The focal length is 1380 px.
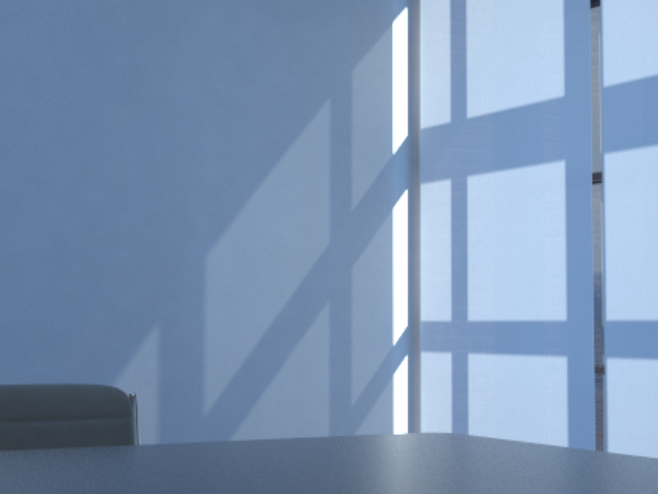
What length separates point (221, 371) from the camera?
5865mm

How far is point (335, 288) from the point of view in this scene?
615 centimetres

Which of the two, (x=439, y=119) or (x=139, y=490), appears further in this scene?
(x=439, y=119)

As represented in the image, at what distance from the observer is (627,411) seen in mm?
4980

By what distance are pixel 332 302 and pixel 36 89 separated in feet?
5.20

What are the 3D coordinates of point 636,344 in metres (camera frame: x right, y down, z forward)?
(1.10, 0.35, 4.94)

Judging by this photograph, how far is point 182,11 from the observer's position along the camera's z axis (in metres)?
5.86

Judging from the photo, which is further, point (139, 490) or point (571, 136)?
point (571, 136)

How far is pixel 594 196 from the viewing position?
604 centimetres

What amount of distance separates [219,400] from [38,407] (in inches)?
114

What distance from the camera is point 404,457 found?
2.54 m

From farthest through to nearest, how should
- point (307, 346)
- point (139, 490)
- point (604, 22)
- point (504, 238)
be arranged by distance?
point (307, 346), point (504, 238), point (604, 22), point (139, 490)

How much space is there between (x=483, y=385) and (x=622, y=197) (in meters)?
1.15

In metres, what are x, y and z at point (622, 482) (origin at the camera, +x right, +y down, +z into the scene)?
(0.45, 0.36, 2.13)

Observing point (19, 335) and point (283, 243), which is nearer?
point (19, 335)

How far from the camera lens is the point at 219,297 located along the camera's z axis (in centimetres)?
588

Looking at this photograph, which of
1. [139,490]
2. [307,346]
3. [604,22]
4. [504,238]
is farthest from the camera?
[307,346]

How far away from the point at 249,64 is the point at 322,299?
42.3 inches

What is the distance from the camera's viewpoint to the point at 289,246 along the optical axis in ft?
19.8

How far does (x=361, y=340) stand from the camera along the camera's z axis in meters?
6.20

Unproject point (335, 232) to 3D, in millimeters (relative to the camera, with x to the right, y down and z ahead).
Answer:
(29, -67, 6160)

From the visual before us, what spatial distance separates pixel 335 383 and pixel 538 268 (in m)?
1.16

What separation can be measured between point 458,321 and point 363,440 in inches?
121
